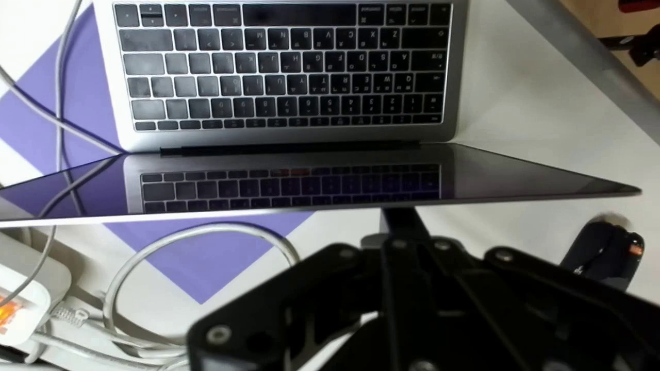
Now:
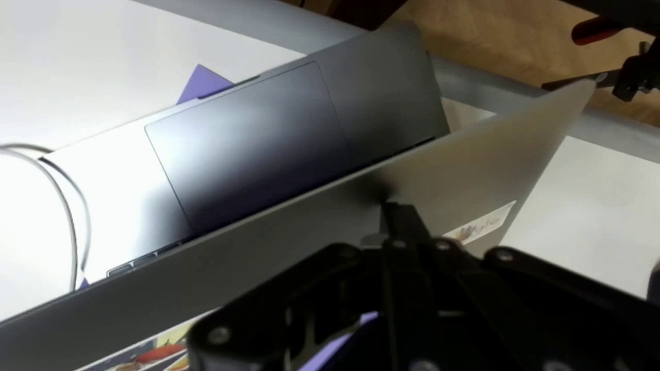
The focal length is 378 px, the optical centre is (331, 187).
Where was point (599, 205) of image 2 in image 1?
[569, 141]
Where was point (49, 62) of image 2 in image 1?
out of view
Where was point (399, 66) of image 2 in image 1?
out of view
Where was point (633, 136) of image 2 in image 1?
[628, 89]
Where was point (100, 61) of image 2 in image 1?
out of view
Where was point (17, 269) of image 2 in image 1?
out of view
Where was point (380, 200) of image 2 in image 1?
moved
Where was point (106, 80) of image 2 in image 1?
out of view
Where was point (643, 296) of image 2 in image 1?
[571, 240]
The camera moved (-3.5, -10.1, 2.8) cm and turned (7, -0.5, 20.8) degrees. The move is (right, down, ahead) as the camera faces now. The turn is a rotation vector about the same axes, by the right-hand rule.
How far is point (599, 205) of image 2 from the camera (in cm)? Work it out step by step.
Same point in image 1: (569, 141)
Lens distortion: small
Corrected for the turn = (569, 141) rotated by (-7, 0.5, -20.8) degrees = (545, 106)
Shift in y = 106 − 205 = -99 px
Pixels from centre = 106 − 187 = -81 px
Depth = (focal length × move down − pixels from centre × move ahead) / shift = (378 × (-10.1) − (-81) × 2.8) / (-99) = (-3817.8 − (-226.8)) / (-99) = -3591 / (-99) = 36.3 cm
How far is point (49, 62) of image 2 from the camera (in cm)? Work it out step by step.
Same point in image 1: out of view, so can't triangulate
Depth by eye ≈ 26.8 cm
